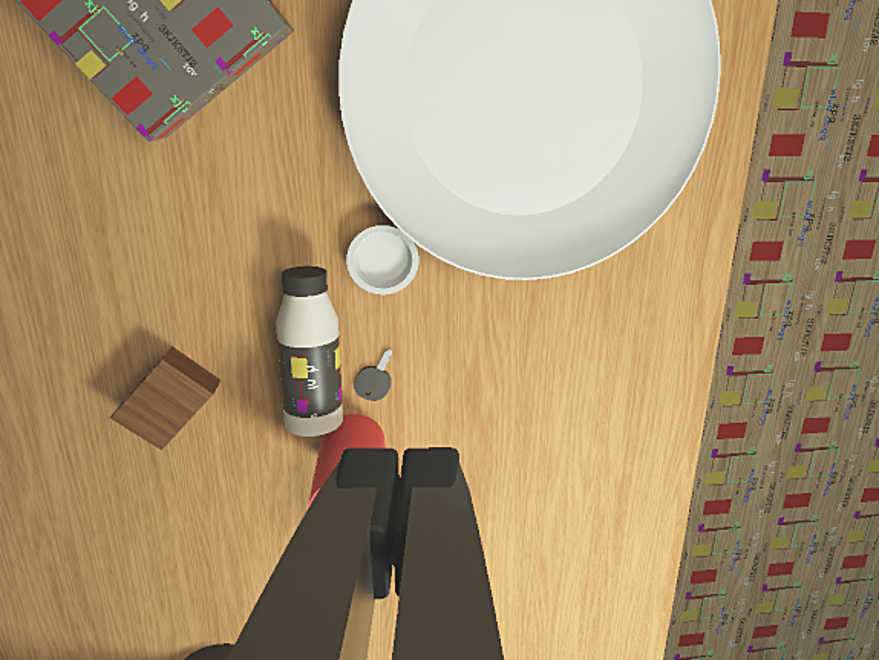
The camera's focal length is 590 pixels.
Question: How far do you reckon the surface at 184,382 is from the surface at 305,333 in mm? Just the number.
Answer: 99

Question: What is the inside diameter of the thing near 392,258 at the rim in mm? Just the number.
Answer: 41

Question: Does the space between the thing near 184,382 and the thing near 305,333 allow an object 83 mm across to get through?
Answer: No.

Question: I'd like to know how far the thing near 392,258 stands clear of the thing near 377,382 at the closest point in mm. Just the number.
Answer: 49

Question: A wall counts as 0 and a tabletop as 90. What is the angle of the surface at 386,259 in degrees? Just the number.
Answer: 90

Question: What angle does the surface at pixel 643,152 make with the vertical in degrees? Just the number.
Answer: 61

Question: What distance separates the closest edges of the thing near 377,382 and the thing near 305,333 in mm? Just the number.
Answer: 13

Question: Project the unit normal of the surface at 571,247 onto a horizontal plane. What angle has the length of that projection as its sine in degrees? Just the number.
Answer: 38

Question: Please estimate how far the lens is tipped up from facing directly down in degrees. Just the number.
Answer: 23

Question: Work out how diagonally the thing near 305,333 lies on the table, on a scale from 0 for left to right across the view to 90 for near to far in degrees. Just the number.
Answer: 89

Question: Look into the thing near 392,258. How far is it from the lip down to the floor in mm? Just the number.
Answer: 11

